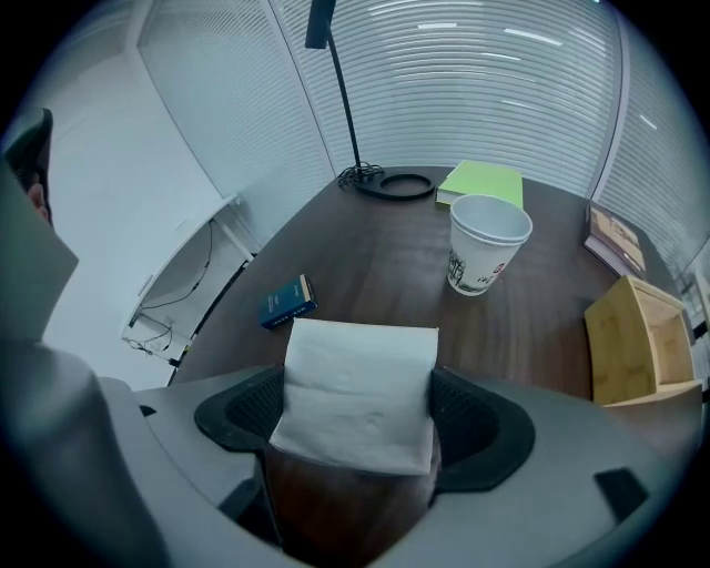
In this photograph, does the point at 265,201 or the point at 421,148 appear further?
the point at 265,201

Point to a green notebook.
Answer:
(480,181)

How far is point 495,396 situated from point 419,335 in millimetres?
47

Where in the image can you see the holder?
(635, 338)

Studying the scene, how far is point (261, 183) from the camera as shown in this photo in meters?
0.83

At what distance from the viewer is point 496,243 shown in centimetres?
10.0

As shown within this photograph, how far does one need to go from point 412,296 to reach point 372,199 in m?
0.27

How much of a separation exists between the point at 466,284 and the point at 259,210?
1.31 m

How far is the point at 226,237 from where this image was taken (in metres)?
1.20

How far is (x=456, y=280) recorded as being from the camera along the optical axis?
16.5 cm

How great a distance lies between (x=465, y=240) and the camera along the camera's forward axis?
0.12 metres

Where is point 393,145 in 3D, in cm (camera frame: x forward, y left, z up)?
(49.0, -14.0, 50.6)

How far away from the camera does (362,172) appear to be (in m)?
0.41

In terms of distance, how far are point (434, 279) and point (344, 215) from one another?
0.23 metres

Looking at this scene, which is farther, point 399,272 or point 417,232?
point 417,232

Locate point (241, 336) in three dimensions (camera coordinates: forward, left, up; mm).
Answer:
(218, 169, -75)

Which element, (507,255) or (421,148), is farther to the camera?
(421,148)

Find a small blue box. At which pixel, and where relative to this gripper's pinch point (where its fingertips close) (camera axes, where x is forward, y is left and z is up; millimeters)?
(288, 302), offset (102, 78, 33)

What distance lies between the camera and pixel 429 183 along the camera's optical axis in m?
0.34

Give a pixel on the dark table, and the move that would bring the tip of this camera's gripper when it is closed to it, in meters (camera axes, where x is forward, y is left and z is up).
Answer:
(388, 266), offset (0.119, -0.054, 0.080)

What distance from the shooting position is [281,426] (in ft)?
0.24

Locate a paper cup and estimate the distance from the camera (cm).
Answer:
(487, 244), 10.5 cm
